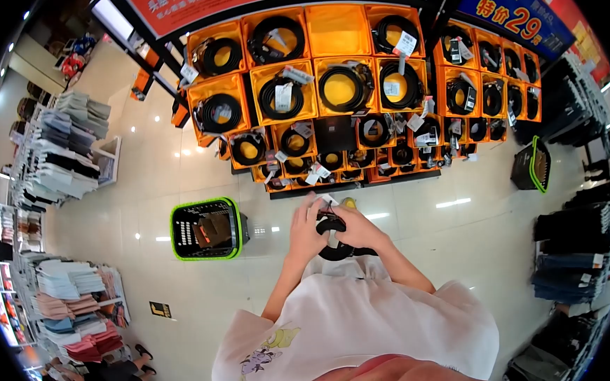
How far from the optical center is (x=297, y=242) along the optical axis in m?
0.465

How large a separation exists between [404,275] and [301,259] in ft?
0.774

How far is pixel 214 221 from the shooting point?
1.435 metres

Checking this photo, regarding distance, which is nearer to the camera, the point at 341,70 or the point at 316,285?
the point at 316,285

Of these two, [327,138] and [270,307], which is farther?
[327,138]

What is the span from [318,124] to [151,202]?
6.246 feet

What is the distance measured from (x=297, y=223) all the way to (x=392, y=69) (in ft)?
1.493

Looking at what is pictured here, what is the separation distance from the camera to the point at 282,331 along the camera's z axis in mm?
283

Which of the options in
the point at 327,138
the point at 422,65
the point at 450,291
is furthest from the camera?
the point at 327,138

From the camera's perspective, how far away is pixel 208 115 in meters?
0.478

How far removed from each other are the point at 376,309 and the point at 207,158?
1924mm

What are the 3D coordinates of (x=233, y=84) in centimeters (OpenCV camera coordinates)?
(-17.6, -26.3, 46.8)

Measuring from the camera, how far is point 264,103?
1.617 feet

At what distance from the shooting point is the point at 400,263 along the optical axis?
0.419 metres

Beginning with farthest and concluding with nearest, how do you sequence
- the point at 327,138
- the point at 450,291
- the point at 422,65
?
the point at 327,138
the point at 422,65
the point at 450,291

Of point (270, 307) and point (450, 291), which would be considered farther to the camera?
point (270, 307)

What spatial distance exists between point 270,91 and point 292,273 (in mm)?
430

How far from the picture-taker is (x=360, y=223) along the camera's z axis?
44.9 centimetres

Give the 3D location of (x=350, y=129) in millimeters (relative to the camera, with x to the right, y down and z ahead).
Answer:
(165, -221, 753)

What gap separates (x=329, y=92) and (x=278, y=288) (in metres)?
0.521

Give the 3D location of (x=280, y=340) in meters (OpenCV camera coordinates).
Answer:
(-0.036, 0.222, 0.262)

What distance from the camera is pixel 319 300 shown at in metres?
0.362

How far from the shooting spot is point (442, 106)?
48.9cm
